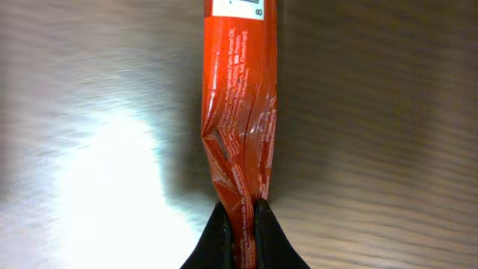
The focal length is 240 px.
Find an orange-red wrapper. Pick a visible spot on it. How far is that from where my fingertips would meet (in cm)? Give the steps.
Where the fingertips would meet: at (236, 222), depth ~ 9.5 cm
Orange-red wrapper: at (240, 74), depth ~ 7.6 cm
Forward = object depth - fingertip depth = 7.6 - 9.5 = -1.9 cm
Right of the fingertips ~ 0.1 cm
Down from the fingertips ~ -5.3 cm
Total distance = sqrt(forward**2 + right**2 + down**2) = sqrt((-1.9)**2 + 0.1**2 + (-5.3)**2) = 5.6 cm
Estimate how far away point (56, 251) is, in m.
0.10
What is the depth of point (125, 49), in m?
0.08
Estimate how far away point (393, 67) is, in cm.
9.3
